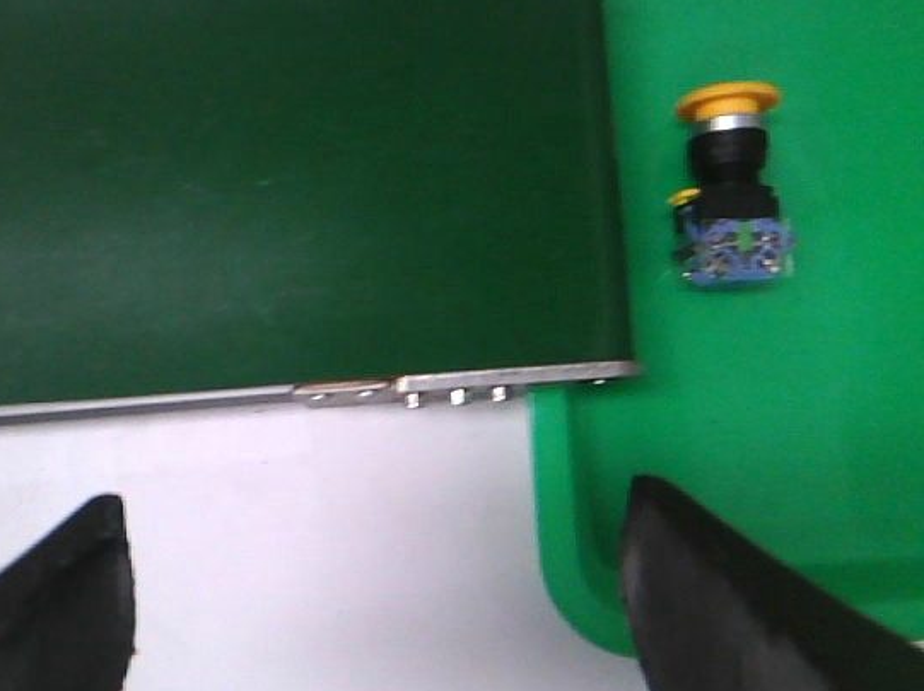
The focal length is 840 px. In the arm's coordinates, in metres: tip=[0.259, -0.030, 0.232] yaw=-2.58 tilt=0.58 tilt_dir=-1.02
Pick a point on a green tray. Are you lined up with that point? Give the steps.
Green tray: pixel (777, 405)
Where the gripper would land: (388, 527)
Gap right in the image ≈ 0.154 m
Gap up in the image ≈ 0.045 m
Image right, in the arm's axes = (cos(yaw), sin(yaw)) = (cos(-2.58), sin(-2.58)) = (-0.846, -0.533)
Image up, in the arm's axes = (-sin(yaw), cos(yaw)) = (0.533, -0.846)
Move = gap right * image right + gap up * image up = 0.154 * (-0.846, -0.533) + 0.045 * (0.533, -0.846) = (-0.106, -0.120) m
Target = tip + move = (0.259, -0.030) + (-0.106, -0.120) = (0.153, -0.150) m
Distance to move = sqrt((-0.106)^2 + (-0.120)^2) = 0.160 m
Lined up (within 0.02 m)? 0.160 >= 0.02, so no
